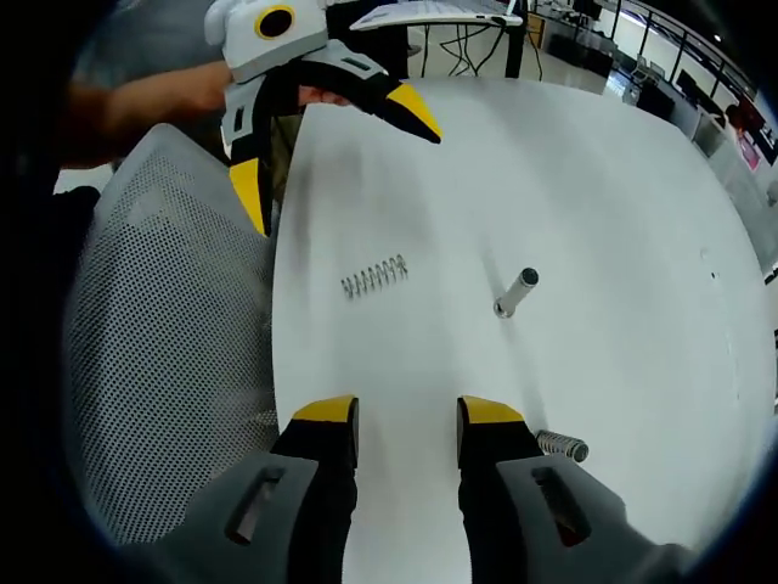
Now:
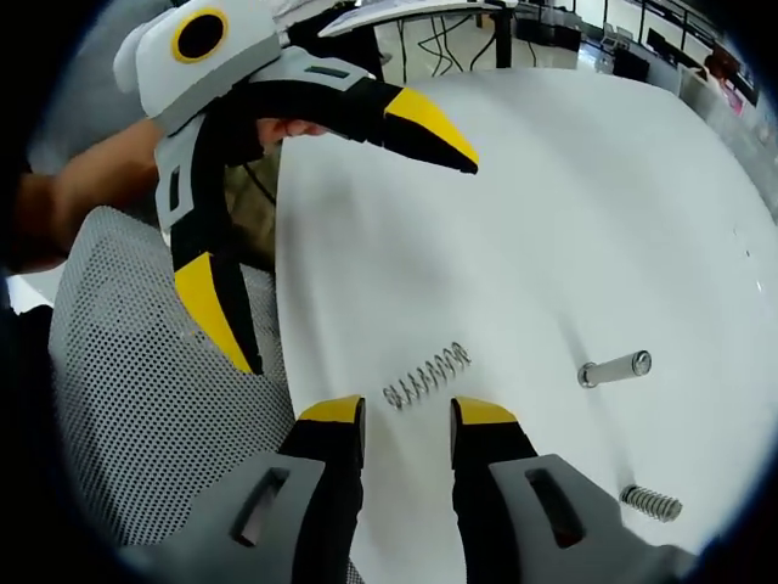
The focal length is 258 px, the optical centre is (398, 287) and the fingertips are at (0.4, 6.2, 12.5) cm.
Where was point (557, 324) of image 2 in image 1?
[481, 255]
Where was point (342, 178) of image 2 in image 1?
[351, 138]
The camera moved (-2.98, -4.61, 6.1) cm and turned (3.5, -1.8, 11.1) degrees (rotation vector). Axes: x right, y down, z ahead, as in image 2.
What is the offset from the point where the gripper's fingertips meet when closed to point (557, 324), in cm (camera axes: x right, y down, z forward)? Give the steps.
Match in image 1: (481, 255)
Lens distortion: too large to triangulate
Estimated depth ≈ 14.1 cm
Right of the camera ≈ 10.1 cm
Down from the camera ≈ 2.4 cm
Offset = (right, down, depth) − fingertips = (10.1, 2.4, 14.1) − (0.4, 6.2, 12.5) = (9.7, -3.8, 1.6) cm
Between the fingers? no
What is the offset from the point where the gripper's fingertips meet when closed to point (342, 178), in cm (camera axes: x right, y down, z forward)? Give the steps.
Match in image 1: (351, 138)
Lens distortion: too large to triangulate
Estimated depth ≈ 23.9 cm
Right of the camera ≈ -5.7 cm
Down from the camera ≈ -11.0 cm
Offset = (right, down, depth) − fingertips = (-5.7, -11.0, 23.9) − (0.4, 6.2, 12.5) = (-6.1, -17.2, 11.4) cm
Between the fingers? no
